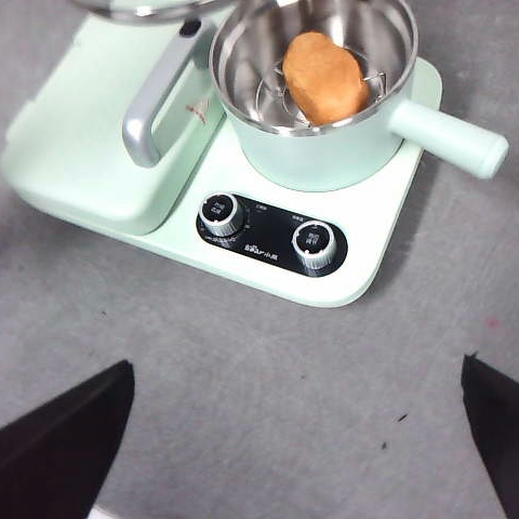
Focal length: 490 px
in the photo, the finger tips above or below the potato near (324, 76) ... below
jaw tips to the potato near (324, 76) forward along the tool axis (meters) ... 0.28
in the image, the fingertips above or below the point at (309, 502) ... above
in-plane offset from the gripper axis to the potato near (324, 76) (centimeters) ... right 2; up 7
